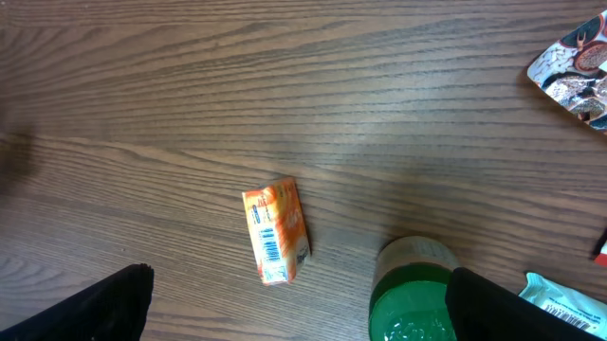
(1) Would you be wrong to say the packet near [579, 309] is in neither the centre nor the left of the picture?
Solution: no
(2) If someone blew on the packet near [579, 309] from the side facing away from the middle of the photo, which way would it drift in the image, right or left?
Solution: left
